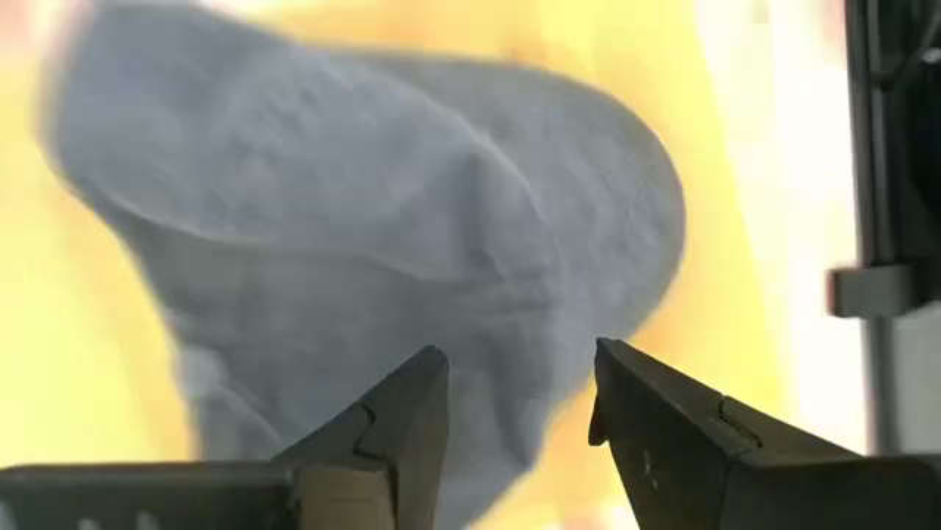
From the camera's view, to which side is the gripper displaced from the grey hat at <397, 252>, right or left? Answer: right
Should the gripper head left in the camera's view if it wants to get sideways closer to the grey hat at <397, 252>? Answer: yes
